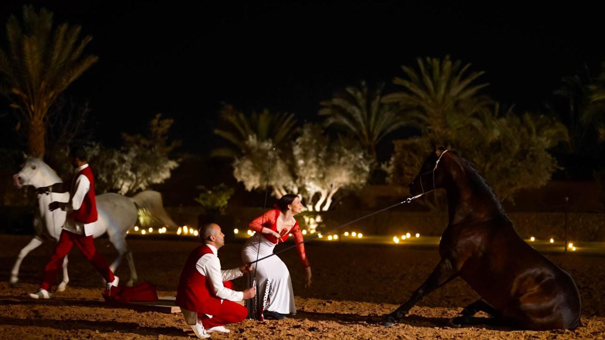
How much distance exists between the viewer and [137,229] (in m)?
31.0

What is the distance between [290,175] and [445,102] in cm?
948

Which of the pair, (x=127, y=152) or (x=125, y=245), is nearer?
(x=125, y=245)

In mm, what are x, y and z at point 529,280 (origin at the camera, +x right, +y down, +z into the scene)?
(2298, 1116, 7089)

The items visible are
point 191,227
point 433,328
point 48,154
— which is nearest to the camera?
point 433,328

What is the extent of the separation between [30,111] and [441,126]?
69.2 feet

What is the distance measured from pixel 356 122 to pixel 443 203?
927cm

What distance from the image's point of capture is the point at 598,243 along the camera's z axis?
2415 cm

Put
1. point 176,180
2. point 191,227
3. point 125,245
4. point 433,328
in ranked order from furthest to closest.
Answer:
point 176,180, point 191,227, point 125,245, point 433,328

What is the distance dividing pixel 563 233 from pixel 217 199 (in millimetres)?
12754

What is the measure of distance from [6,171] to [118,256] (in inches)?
982

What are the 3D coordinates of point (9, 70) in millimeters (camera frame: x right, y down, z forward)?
(-12286, -4173, 29968)

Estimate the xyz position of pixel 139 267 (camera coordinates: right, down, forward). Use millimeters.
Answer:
(-3477, 2084, 15183)

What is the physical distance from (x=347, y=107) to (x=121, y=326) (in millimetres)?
36559

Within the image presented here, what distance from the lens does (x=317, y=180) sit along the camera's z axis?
36.7m

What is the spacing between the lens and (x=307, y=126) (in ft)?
123

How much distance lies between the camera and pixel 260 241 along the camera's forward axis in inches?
325

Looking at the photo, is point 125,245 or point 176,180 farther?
point 176,180

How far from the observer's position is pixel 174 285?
12.2 meters

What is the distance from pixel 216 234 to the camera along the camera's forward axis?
7148 millimetres

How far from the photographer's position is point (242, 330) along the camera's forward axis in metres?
7.57

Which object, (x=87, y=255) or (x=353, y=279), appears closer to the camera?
(x=87, y=255)

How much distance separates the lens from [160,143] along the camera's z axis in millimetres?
48357
